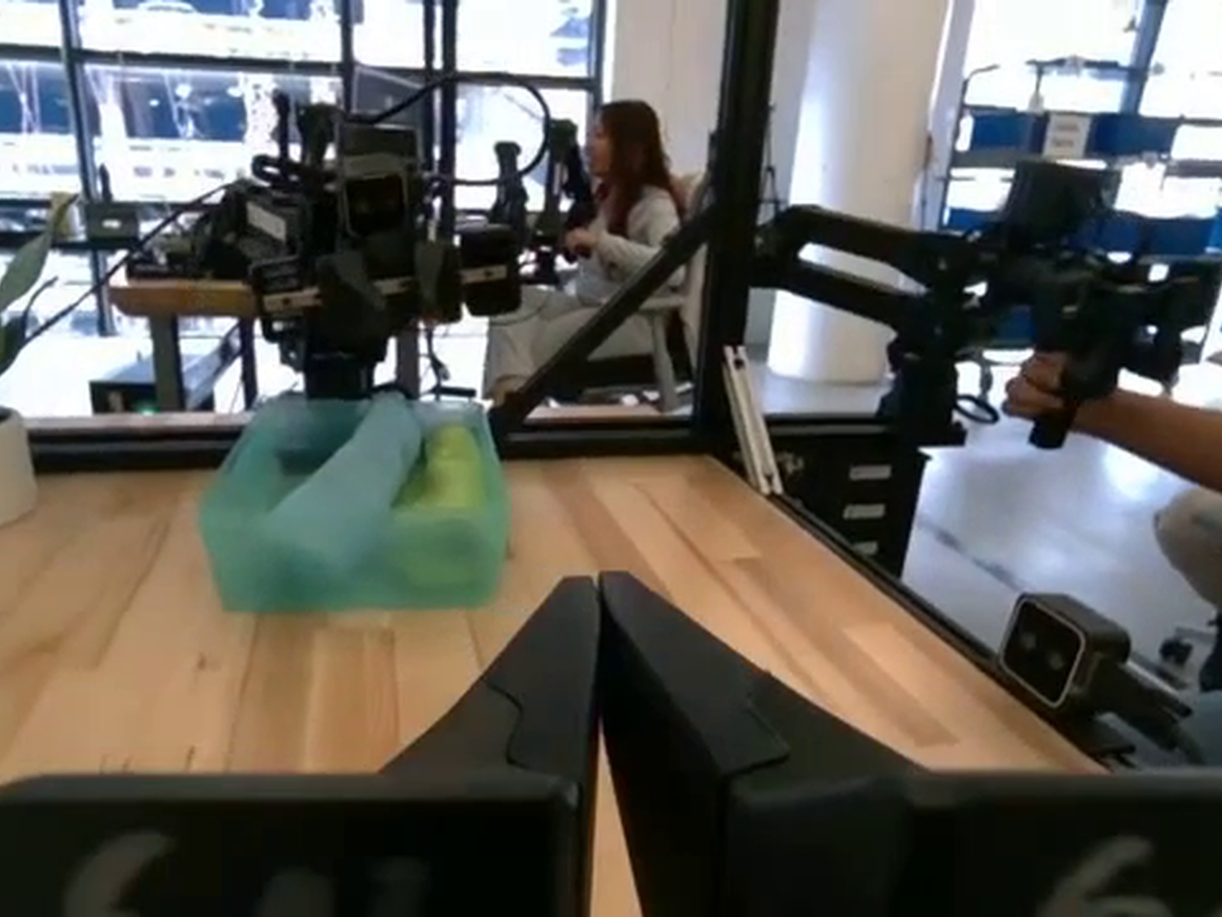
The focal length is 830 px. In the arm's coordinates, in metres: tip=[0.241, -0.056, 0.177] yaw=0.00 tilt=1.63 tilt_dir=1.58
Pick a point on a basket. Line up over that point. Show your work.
Basket: pixel (355, 548)
Where the gripper would land: below the image
Error right in the image ≈ -0.099 m
Error up in the image ≈ 0.350 m
Image right, in the arm's axes = (cos(yaw), sin(yaw)) = (cos(0.00), sin(0.00)) = (1.000, 0.000)
Image up, in the arm's axes = (-sin(yaw), cos(yaw)) = (0.000, 1.000)
Move = error right × image right + error up × image up = -0.099 × (1.000, 0.000) + 0.350 × (0.000, 1.000) = (-0.099, 0.350) m
Target = tip + move = (0.241, -0.056) + (-0.099, 0.350) = (0.142, 0.294) m
Length of the move = √((-0.099)² + 0.350²) = 0.364 m
Lined up to begin with (within 0.02 m)? 0.364 ≥ 0.02, so no
